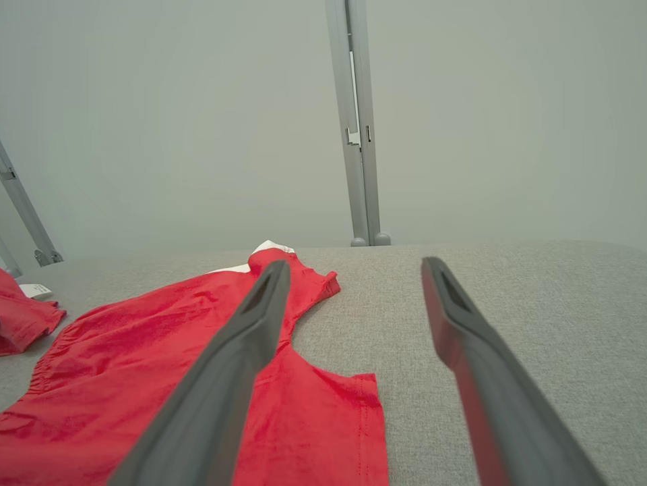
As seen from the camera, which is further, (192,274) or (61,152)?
(61,152)

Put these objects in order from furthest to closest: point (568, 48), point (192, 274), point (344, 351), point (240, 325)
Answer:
point (568, 48) → point (192, 274) → point (344, 351) → point (240, 325)

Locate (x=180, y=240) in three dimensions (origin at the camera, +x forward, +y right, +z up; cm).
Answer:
(90.8, -37.9, 0.6)

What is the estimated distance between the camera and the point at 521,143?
0.649m

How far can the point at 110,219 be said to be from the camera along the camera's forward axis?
3.036 ft

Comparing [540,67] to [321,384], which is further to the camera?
[540,67]

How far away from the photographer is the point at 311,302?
34.4cm

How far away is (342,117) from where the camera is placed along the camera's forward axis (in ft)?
2.268

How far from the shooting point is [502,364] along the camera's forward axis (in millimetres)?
64

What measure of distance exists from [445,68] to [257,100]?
389mm

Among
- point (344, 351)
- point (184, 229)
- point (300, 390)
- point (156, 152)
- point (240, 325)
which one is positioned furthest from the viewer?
point (184, 229)

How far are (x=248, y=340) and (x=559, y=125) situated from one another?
776 mm

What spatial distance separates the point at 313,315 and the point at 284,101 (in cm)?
51.9

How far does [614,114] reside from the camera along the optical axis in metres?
0.592

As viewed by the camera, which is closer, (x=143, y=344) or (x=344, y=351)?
(x=344, y=351)

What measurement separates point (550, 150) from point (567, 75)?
0.468 ft

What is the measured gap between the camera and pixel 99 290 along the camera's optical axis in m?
0.468

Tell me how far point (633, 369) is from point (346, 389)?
22.5 cm

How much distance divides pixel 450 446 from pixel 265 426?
127mm

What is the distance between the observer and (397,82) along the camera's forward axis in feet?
2.127

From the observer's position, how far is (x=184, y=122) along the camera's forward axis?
76.2cm

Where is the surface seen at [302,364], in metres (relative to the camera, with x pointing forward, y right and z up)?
(0.270, -0.016, -0.099)

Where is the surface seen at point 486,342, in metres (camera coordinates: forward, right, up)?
(0.070, 0.036, -0.022)
